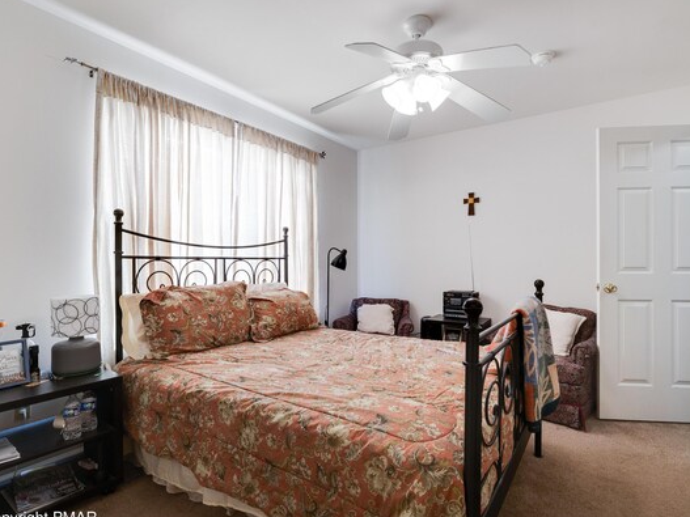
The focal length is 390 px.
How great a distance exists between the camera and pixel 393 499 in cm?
117

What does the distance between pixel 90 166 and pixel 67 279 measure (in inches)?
27.5

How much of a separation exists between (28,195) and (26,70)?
692 millimetres

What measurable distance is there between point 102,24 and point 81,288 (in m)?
1.61

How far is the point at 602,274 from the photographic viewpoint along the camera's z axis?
10.0 ft

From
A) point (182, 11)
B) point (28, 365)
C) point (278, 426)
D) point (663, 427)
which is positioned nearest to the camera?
point (278, 426)

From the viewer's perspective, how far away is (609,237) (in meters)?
3.05

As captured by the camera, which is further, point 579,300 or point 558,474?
point 579,300

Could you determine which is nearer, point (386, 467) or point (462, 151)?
point (386, 467)

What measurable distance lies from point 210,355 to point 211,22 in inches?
77.9

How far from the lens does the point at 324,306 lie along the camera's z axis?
4366 mm

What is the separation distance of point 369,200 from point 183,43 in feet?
9.18

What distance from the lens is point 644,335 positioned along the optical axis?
2.98 metres

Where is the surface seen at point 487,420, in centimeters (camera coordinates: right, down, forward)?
(52, 60, 143)

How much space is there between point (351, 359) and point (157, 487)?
4.05ft

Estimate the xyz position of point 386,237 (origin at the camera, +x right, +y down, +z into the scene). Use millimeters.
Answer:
(513, -254, 4816)

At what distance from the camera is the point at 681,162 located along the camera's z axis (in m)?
2.95

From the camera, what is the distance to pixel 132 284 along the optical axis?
8.50ft

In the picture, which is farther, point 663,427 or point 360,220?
point 360,220

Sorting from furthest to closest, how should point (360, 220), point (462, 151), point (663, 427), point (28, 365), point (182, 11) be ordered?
point (360, 220)
point (462, 151)
point (663, 427)
point (182, 11)
point (28, 365)

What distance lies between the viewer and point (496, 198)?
13.4 feet

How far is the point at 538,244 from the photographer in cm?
382

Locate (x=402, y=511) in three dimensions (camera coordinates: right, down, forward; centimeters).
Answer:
(17, 74, 114)
